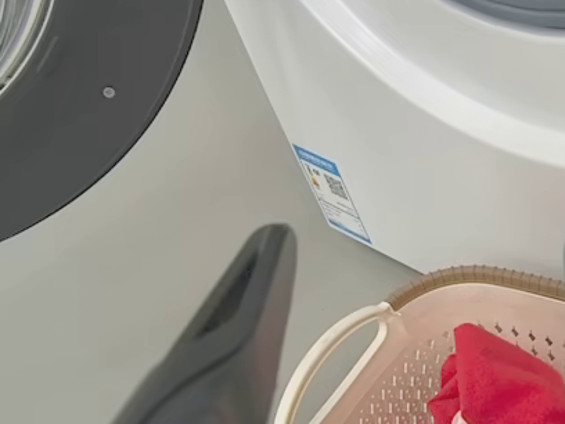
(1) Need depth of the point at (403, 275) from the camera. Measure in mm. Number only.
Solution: 638
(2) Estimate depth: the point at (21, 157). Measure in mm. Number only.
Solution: 462
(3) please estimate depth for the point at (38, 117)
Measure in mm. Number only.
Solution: 449
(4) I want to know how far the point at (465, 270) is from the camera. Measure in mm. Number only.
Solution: 421
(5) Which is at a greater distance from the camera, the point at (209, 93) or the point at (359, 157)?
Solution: point at (209, 93)
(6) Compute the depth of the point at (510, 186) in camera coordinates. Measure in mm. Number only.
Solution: 399
